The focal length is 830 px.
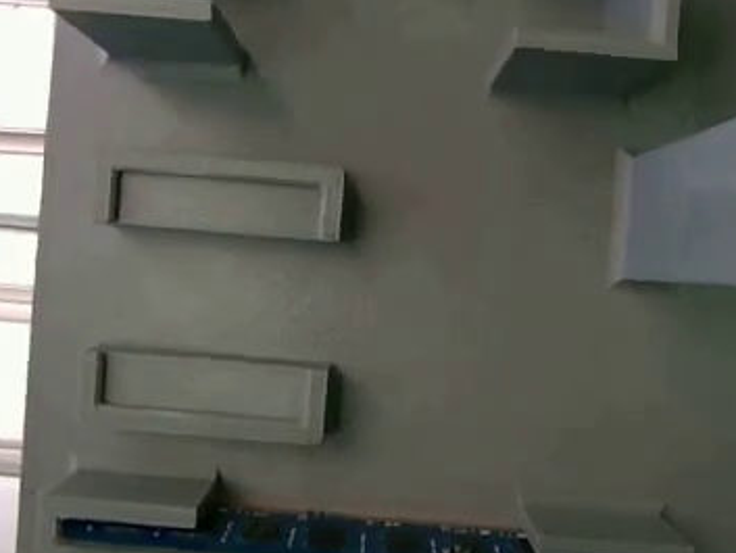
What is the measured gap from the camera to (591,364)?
204 mm

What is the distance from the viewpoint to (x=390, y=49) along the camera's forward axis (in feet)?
0.659

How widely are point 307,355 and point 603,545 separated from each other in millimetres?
81

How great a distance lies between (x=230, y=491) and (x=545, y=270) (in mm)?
95

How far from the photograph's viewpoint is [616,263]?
0.202 m

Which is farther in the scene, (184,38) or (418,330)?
(418,330)

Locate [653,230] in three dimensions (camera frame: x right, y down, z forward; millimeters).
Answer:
(62, -10, 179)

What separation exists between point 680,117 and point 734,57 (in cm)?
2.0

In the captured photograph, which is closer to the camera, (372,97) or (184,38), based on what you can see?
(184,38)

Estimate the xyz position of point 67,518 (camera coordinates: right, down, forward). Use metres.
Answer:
(-0.067, 0.054, 0.184)

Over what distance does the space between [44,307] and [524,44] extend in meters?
0.129

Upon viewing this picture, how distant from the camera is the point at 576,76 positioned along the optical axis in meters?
0.180

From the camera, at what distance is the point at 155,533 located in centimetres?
18.2

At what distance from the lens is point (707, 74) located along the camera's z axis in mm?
202

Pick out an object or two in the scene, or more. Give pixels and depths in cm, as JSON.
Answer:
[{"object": "ram", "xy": [336, 539], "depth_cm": 18.9}]

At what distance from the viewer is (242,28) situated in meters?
0.201

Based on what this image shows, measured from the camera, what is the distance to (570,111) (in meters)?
0.201
